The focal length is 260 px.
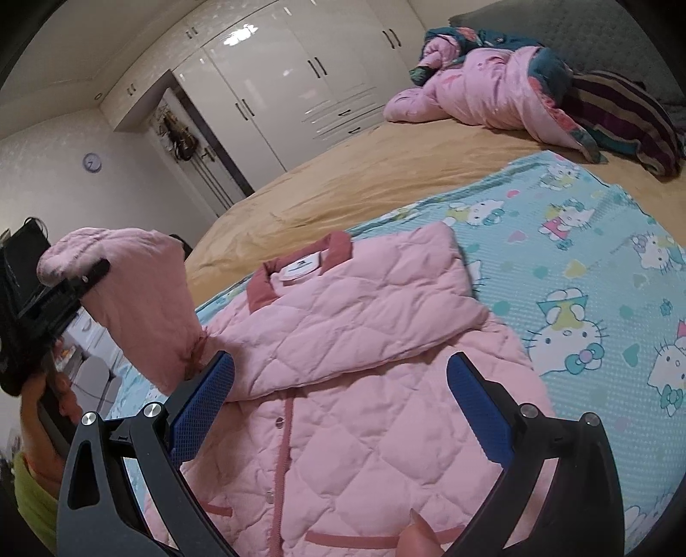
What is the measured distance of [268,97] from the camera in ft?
6.493

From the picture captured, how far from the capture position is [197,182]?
9.318ft

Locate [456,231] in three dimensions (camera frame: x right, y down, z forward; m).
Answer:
(0.196, -0.086, 0.412)

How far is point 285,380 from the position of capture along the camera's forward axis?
0.973ft

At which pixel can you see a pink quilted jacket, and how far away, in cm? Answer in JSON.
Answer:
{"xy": [343, 364], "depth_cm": 27.2}

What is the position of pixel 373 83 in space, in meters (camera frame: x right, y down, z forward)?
(0.308, -1.899, 1.979)

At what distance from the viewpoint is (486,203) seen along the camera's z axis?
425mm

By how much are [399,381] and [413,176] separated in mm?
577

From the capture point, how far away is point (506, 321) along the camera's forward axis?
0.846 feet

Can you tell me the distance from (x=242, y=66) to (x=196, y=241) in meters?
2.077

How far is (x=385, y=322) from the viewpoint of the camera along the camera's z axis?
0.287 metres

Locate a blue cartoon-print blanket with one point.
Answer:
(579, 279)

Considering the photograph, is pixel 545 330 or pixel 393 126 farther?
pixel 393 126

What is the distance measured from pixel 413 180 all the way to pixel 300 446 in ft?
2.090

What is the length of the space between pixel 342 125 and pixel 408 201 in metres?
2.149

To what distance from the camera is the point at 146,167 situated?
229.7cm

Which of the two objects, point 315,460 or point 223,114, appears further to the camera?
point 223,114

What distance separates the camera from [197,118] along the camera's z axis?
2.076 meters

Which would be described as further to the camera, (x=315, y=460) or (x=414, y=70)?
(x=414, y=70)
